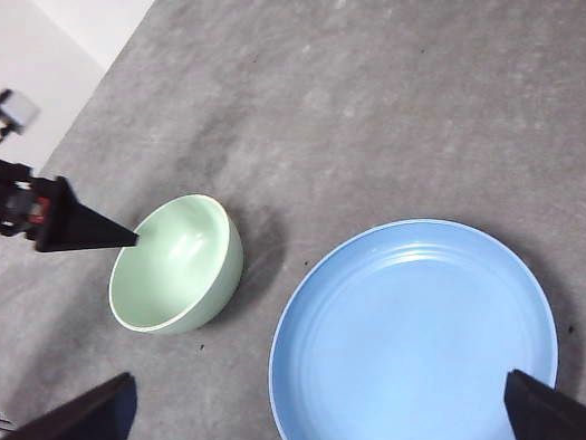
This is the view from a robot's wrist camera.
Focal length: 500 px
Operator: What is the distance that the fingertips are from the green bowl at (175, 279)?
Robot: 412 millimeters
Operator: What is the distance that the fingertips are from the blue plate at (404, 330)?
Robot: 254 millimeters
